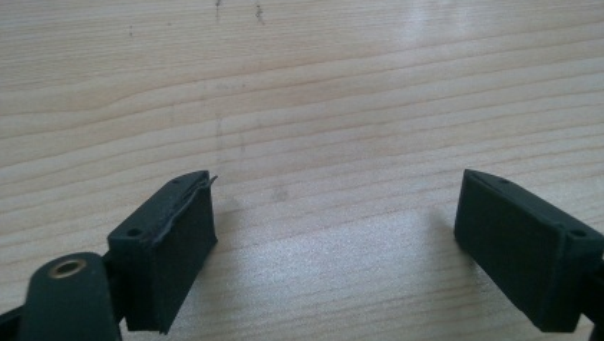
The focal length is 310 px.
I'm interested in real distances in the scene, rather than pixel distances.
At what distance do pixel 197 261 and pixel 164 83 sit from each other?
3.60 inches

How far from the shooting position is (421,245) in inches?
4.07

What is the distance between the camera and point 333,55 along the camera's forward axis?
0.144 m

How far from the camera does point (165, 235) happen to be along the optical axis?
0.210 feet

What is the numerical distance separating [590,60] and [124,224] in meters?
0.193

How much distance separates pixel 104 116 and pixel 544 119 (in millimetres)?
181

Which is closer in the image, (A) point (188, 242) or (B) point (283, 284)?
(A) point (188, 242)

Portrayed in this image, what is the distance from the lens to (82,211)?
0.110 m

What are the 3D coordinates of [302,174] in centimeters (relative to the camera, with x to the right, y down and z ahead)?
(0.0, 0.1, 11.6)

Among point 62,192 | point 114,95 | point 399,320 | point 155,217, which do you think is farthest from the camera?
point 114,95

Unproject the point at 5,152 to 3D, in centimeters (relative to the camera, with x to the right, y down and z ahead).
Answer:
(-11.7, -0.7, 12.2)

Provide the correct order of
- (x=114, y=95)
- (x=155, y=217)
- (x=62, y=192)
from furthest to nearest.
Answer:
1. (x=114, y=95)
2. (x=62, y=192)
3. (x=155, y=217)

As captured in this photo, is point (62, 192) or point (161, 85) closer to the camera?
point (62, 192)

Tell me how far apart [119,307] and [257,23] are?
0.138 metres

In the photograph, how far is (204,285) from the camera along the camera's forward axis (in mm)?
98

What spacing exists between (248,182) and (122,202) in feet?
0.150

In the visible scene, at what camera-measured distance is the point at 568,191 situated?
11.1 centimetres

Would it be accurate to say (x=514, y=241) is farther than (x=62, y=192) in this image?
No

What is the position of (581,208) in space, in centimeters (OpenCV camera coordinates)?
(9.8, 1.3, 10.8)

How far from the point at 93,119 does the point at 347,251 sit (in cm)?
11.6

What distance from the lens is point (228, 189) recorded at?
0.114 meters

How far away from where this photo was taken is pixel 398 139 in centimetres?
12.2

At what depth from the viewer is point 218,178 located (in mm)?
116
